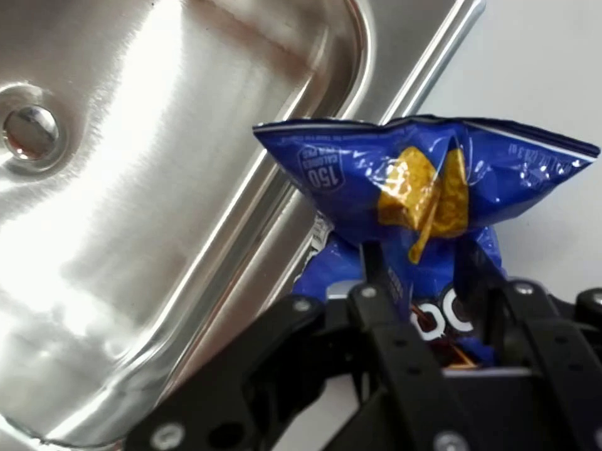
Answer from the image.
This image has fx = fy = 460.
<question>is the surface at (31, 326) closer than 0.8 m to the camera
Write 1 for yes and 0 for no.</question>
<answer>1</answer>
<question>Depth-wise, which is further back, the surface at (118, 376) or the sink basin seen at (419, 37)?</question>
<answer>I'd go with the surface at (118, 376).</answer>
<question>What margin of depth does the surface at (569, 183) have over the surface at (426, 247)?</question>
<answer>Depth difference is 0.035 m.</answer>
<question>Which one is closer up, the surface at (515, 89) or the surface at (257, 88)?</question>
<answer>It's the surface at (515, 89).</answer>
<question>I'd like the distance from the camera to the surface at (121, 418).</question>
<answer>Roughly 0.292 m.</answer>
